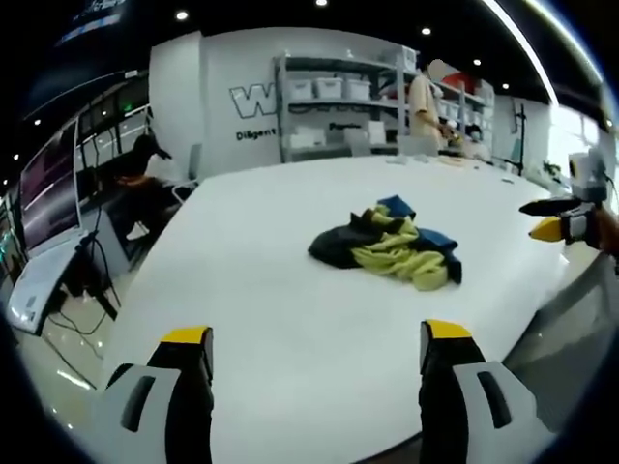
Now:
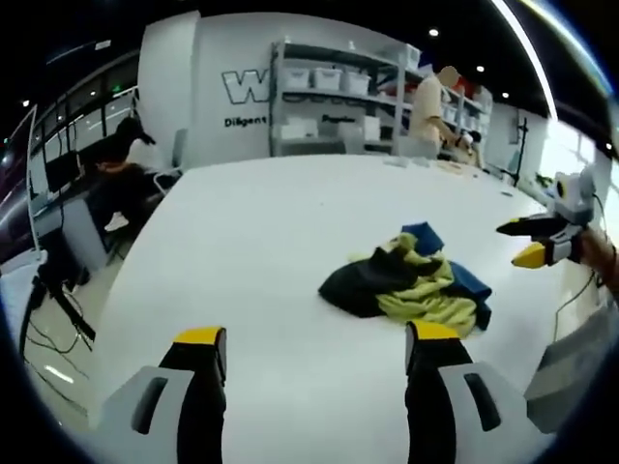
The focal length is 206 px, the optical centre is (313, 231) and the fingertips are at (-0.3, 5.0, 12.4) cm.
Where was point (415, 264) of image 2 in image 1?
[382, 224]
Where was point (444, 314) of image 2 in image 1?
[411, 263]
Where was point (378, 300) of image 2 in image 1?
[353, 253]
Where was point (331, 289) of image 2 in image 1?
[317, 248]
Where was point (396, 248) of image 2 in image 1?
[365, 212]
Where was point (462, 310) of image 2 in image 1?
[430, 260]
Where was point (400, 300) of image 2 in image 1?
[371, 251]
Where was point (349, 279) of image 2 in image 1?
[330, 238]
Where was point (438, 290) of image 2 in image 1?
[404, 243]
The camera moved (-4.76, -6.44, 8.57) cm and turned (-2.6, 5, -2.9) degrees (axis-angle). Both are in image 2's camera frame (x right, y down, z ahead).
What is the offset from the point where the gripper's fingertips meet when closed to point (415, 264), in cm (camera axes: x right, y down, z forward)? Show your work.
Match in image 1: (382, 224)
Lens distortion: too large to triangulate
Depth by eye ≈ 23.7 cm
Right of the camera ≈ 12.9 cm
Down from the camera ≈ 4.1 cm
Offset = (right, down, depth) - fingertips = (12.9, 4.1, 23.7) - (-0.3, 5.0, 12.4) = (13.2, -0.9, 11.3) cm
Would closing now pinch that exact spot? no
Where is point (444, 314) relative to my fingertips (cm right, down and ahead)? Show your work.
Match in image 1: (411, 263)
Lens distortion: too large to triangulate
Depth by eye ≈ 20.8 cm
Right of the camera ≈ 16.6 cm
Down from the camera ≈ 10.6 cm
Offset = (right, down, depth) - fingertips = (16.6, 10.6, 20.8) - (-0.3, 5.0, 12.4) = (16.9, 5.6, 8.4) cm
Would closing now pinch that exact spot? no
